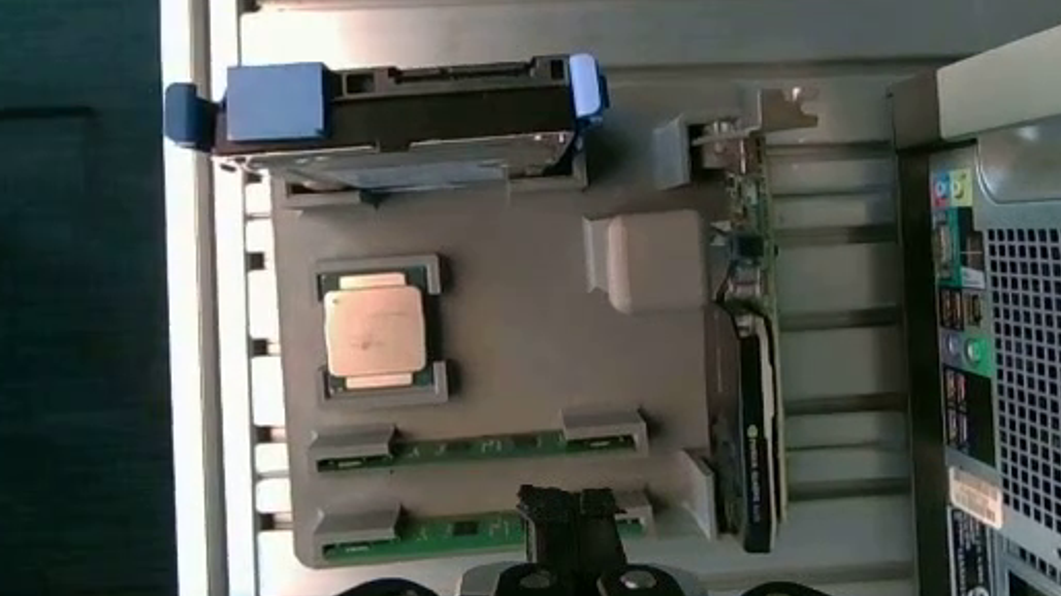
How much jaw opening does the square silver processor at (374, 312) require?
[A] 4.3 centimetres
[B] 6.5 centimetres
[A]
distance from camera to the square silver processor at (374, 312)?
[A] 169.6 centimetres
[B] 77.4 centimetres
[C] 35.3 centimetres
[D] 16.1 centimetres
[C]
